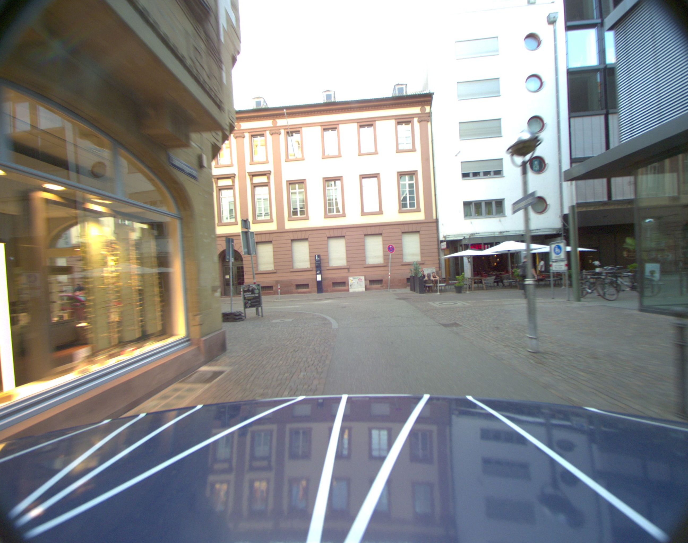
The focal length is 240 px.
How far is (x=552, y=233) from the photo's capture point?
55.6 feet

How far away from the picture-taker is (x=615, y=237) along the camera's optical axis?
56.4 feet

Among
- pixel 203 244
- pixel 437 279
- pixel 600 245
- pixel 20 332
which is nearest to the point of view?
pixel 20 332

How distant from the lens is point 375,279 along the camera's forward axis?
1756cm

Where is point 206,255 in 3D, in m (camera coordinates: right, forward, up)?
(-2.59, 4.51, 0.34)

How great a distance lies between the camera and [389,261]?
57.5 ft

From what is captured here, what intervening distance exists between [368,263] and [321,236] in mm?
3963

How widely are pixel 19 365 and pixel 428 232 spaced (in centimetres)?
1799

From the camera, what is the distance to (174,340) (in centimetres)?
412

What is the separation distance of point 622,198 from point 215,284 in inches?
1011

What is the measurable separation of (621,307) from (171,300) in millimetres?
12076

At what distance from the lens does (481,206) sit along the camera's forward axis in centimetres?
1771

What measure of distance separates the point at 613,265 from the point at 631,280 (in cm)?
1175

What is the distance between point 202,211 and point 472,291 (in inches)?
553

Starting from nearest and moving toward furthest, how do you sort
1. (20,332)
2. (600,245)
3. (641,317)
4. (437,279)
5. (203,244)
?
(20,332)
(203,244)
(641,317)
(437,279)
(600,245)

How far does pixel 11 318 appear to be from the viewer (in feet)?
7.76

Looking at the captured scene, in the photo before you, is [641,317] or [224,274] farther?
[224,274]

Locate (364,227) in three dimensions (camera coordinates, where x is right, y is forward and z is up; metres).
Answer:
(1.38, 17.49, 3.41)

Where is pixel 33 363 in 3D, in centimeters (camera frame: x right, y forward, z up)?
(-311, 241, -89)

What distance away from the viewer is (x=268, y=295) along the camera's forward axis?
18.0 metres

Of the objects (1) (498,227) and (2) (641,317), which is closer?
(2) (641,317)

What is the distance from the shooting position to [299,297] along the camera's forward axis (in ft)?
54.6

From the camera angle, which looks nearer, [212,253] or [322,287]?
[212,253]
